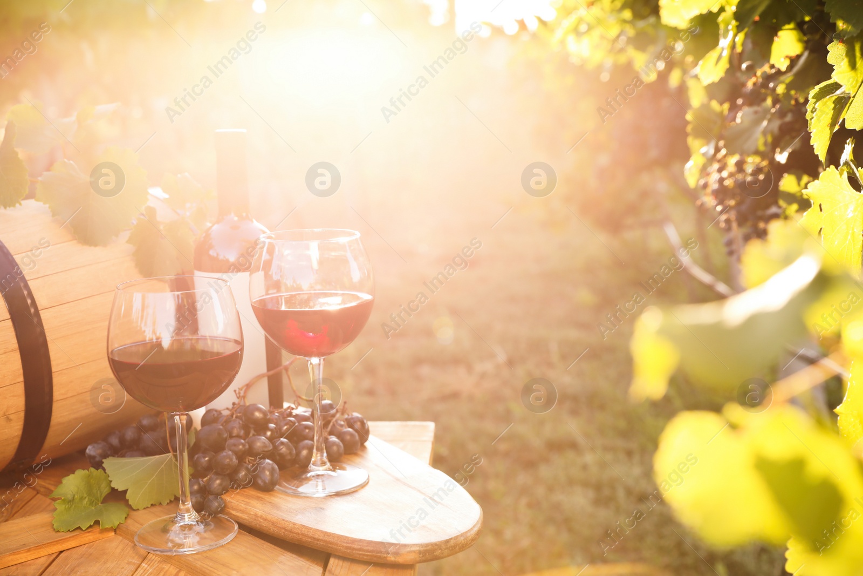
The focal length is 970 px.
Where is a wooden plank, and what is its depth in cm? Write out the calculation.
Pixel: (372, 512)
Edge pixels: (225, 512), (481, 510)
Span in pixels = sqrt((481 - 225)^2 + (512 - 510)^2) = 256 px
Actual span ≈ 18.9 cm
Depth = focal length * actual span / span in pixels = 970 * 18.9 / 256 = 71.6 cm
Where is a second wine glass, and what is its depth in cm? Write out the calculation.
Pixel: (314, 325)
Edge pixels: (309, 231), (324, 493)
Span in pixels = sqrt((324 - 309)^2 + (493 - 231)^2) = 262 px
Actual span ≈ 21.2 cm
Depth = focal length * actual span / span in pixels = 970 * 21.2 / 262 = 78.5 cm
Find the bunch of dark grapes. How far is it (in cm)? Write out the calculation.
Pixel: (239, 446)
Edge pixels: (89, 459), (366, 433)
Span in pixels = sqrt((366 - 89)^2 + (459 - 433)^2) = 278 px
Actual span ≈ 22.9 cm
Depth = focal length * actual span / span in pixels = 970 * 22.9 / 278 = 79.9 cm
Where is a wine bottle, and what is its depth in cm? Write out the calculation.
Pixel: (235, 267)
Edge pixels: (220, 129), (254, 401)
Span in pixels = sqrt((254 - 220)^2 + (401 - 129)^2) = 274 px
Actual span ≈ 24.5 cm
Depth = focal length * actual span / span in pixels = 970 * 24.5 / 274 = 86.7 cm
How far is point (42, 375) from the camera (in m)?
0.777
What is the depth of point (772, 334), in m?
0.298
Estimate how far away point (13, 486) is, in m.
0.791
